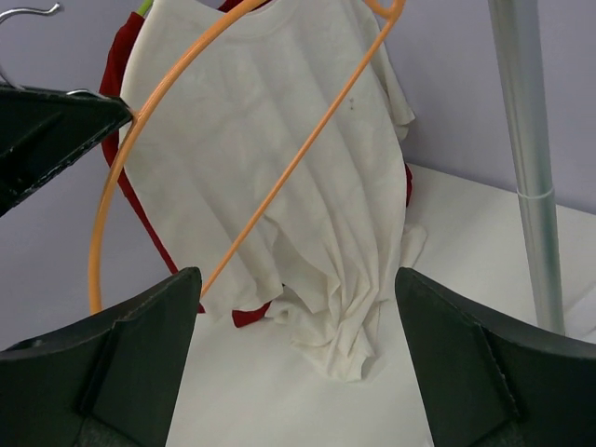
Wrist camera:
Less than 0.2 m from the camera: is that where the white t-shirt at (278, 121) is? Return a boolean.
=> False
Quick one: point (277, 185) or point (115, 300), which is farther out from the camera? Reply in plain English.
=> Point (115, 300) is more distant.
Which one is less deep in the scene, point (247, 69) or point (341, 382)? Reply in plain English.
=> Pretty sure it's point (247, 69).
From the viewpoint of this shot, is point (234, 313) under 0.5 m away? Return a boolean.
=> False
What's the depth to point (482, 255)? Reply in plain English.
=> That's 0.534 m.
Along the viewing direction, how far away is point (527, 370)? Reply in plain English.
=> It's about 0.064 m away.
